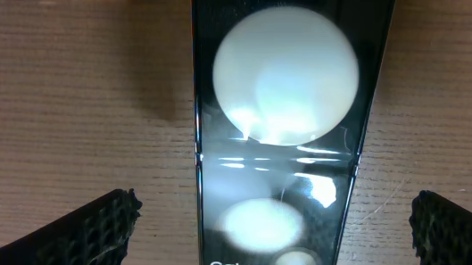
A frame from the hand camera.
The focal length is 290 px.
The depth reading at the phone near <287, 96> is 113mm.
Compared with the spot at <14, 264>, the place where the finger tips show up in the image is higher.
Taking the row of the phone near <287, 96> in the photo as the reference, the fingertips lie below it.
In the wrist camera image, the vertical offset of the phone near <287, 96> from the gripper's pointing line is 26mm up.
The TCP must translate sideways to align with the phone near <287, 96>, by 5mm right.
